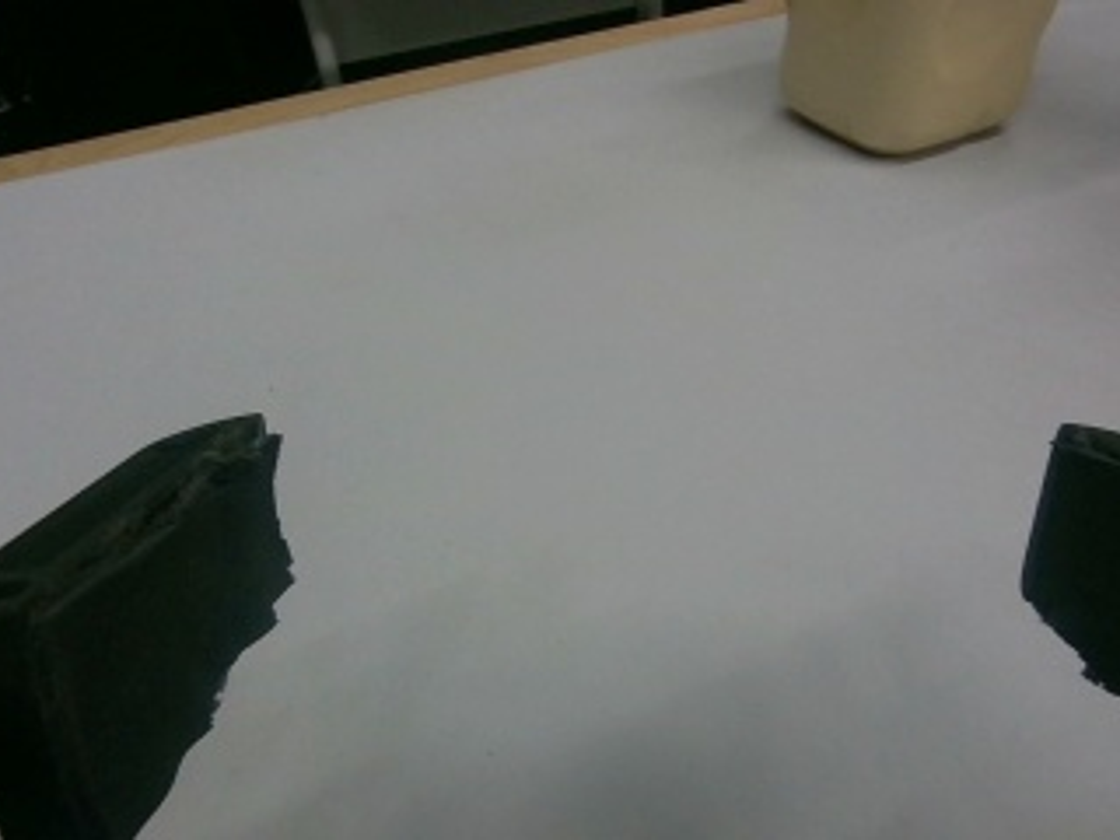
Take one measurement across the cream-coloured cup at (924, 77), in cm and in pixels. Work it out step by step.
Physical size: about 9.6 cm
Edge pixels: (782, 77), (1027, 77)
Size in the image = 1027 - 782 = 245 px
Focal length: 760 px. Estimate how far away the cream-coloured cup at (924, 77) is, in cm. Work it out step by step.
Distance = focal length * physical size / size in the image = 760 * 9.6 / 245 = 29.8 cm
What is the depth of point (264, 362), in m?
0.23
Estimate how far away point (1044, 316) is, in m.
0.23
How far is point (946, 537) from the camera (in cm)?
17.3
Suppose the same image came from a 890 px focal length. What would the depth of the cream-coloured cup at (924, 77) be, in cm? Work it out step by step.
Distance = focal length * physical size / size in the image = 890 * 9.6 / 245 = 34.9 cm
